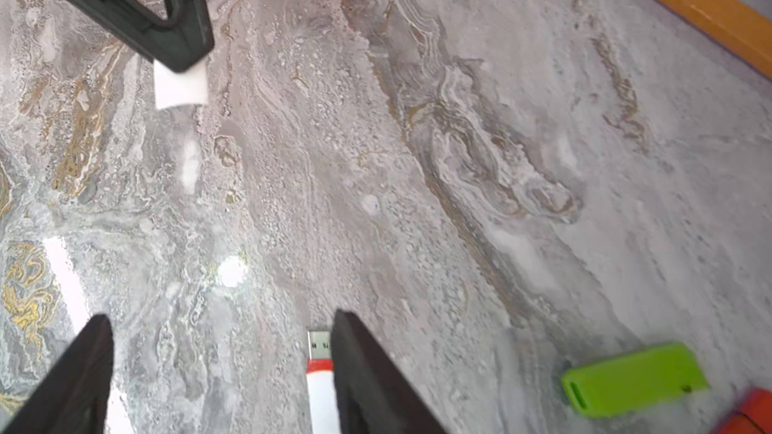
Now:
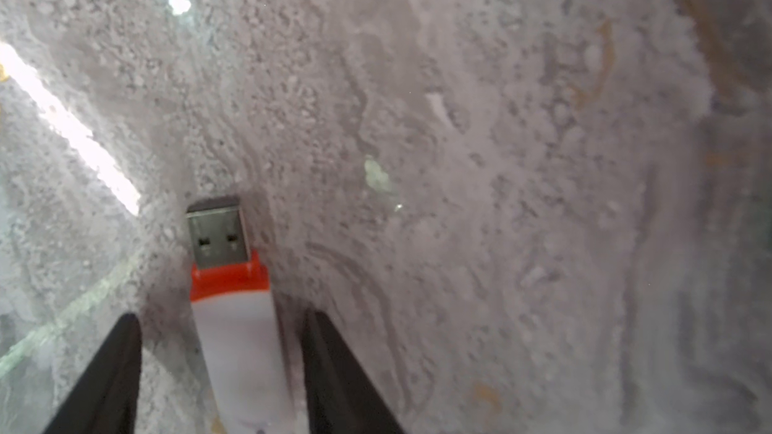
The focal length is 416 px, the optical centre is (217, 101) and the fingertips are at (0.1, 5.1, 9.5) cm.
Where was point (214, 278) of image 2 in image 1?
[317, 363]
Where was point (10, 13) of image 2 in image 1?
[251, 243]
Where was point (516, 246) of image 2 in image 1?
[445, 377]
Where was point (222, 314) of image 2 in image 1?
[318, 383]
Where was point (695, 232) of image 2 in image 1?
[521, 383]
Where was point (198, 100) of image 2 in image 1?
[314, 287]
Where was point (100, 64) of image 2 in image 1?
[280, 266]
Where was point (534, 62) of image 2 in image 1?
[439, 293]
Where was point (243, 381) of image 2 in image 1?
[326, 423]
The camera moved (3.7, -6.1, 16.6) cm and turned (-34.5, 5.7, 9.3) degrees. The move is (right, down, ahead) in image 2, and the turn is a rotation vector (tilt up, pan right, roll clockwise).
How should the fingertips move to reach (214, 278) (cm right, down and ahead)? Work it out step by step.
Same point in image 1: (317, 363)
Lens distortion: small, but non-square pixels can throw off triangulation
Depth by eye ≈ 8.8 cm
Right of the camera ≈ -0.1 cm
Down from the camera ≈ 3.5 cm
From the fingertips = (right, down, depth) − fingertips = (-0.1, 3.5, 8.8) − (0.1, 5.1, 9.5) = (-0.2, -1.6, -0.7) cm
If I closed now, would that point be between the fingertips? maybe
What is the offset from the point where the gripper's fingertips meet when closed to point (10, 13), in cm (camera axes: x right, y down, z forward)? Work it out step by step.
Same point in image 1: (251, 243)
Lens distortion: small
Corrected for the turn = (251, 243) rotated by (34.5, -5.7, -9.3) degrees = (210, -19)
Disparity in x = 210 − 10 = 200 px
Pixels from centre = 210 − 217 = -7 px
Depth = (focal length × move right − pixels from centre × move ahead) ÷ disparity = (416 × 3.7 − (-7) × 16.6) ÷ 200 = (1539.2 − (-116.2)) ÷ 200 = 1655.4 ÷ 200 = 8.3 cm
Right of the camera ≈ -4.1 cm
Down from the camera ≈ -1.6 cm
From the fingertips = (right, down, depth) − fingertips = (-4.1, -1.6, 8.3) − (0.1, 5.1, 9.5) = (-4.2, -6.7, -1.2) cm
If I closed now, would that point be between the fingertips? no
